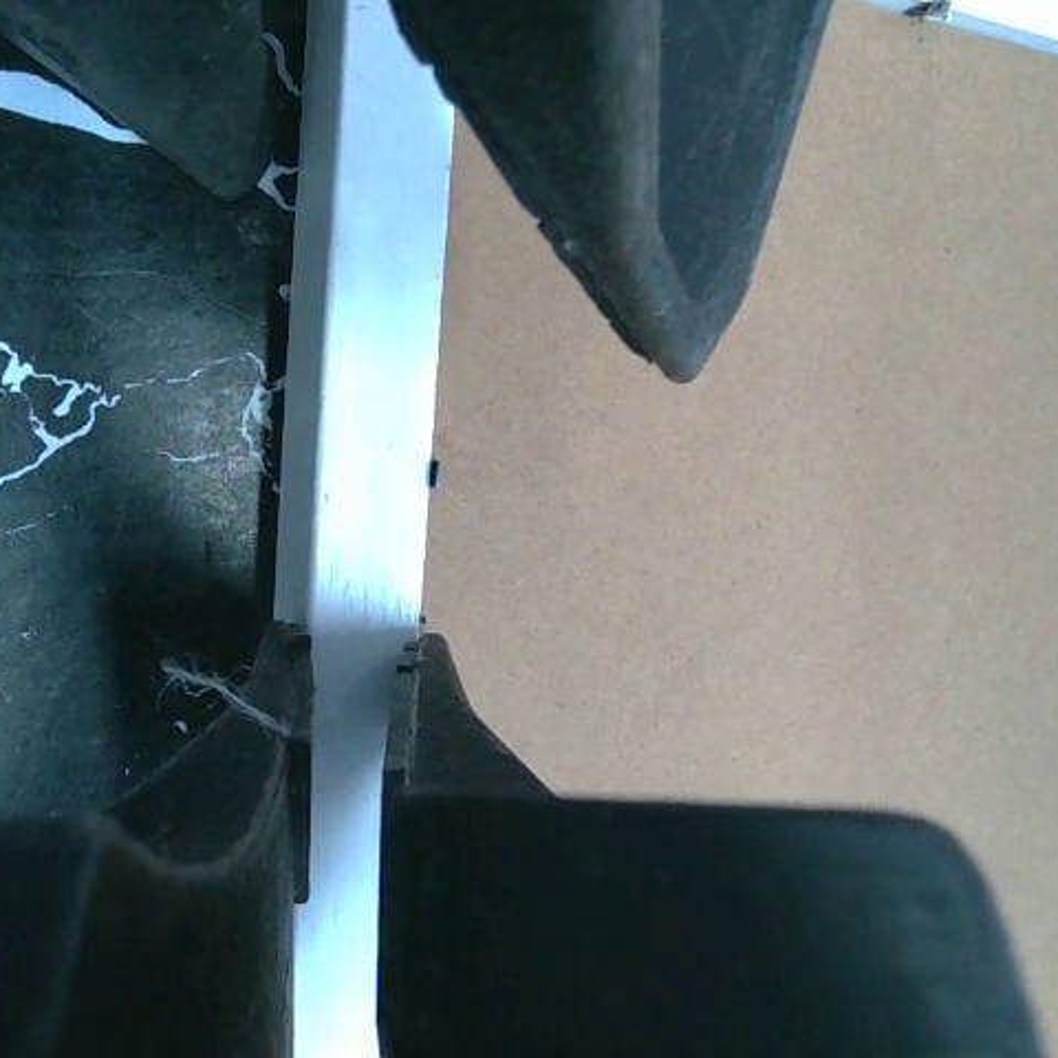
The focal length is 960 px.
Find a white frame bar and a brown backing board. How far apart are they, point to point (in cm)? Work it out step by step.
White frame bar: pixel (378, 115), depth ≈ 14.4 cm
Brown backing board: pixel (924, 571), depth ≈ 20.9 cm
Offset in the image plane ≈ 13.8 cm
Depth offset = 20.9 - 14.4 = 6.5 cm
Total distance = √(offset in the image plane² + depth offset²) = √(13.8² + 6.5²) = 15.3 cm
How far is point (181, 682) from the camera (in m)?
0.162
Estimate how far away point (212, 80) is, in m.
0.143
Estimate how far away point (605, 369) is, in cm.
17.9
